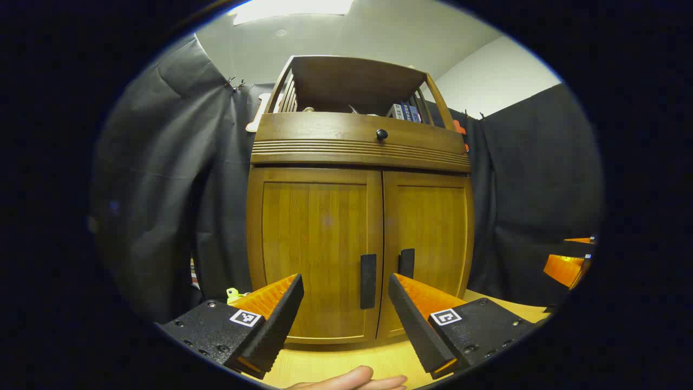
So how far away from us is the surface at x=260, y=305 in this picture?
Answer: 0.082 metres.
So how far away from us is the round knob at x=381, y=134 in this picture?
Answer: 0.322 metres.
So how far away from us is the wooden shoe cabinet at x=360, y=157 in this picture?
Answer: 0.329 metres.
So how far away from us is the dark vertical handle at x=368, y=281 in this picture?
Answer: 0.275 metres.
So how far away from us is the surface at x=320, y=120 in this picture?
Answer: 0.336 metres.
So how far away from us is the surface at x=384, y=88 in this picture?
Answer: 0.606 metres.
